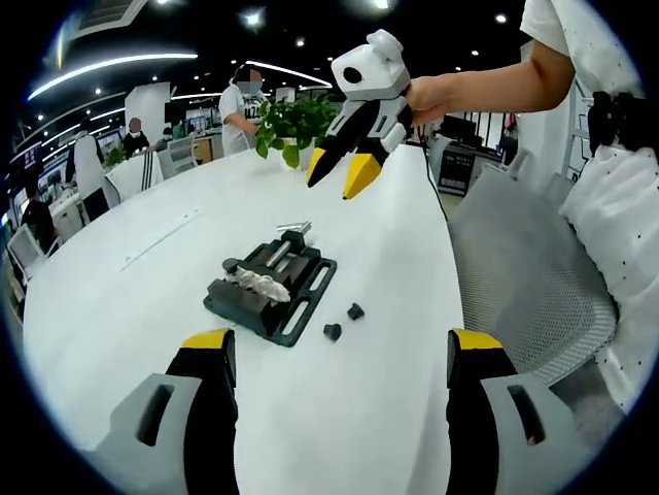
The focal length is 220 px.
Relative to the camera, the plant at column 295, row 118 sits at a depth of 67.6 centimeters.
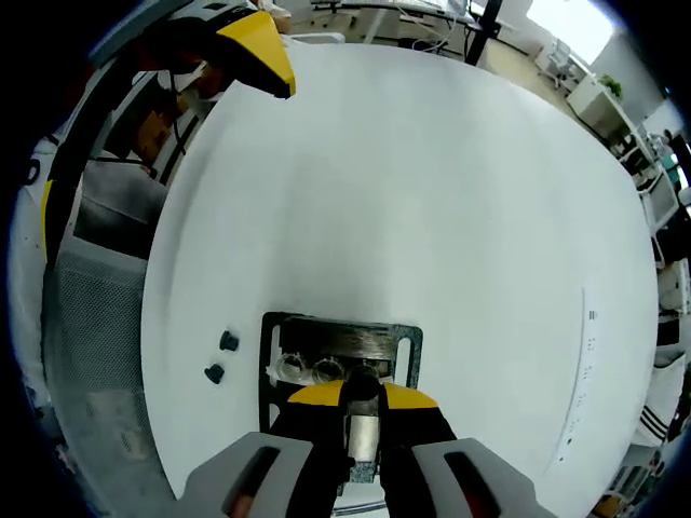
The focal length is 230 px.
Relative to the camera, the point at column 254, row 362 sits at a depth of 18.2 centimeters.
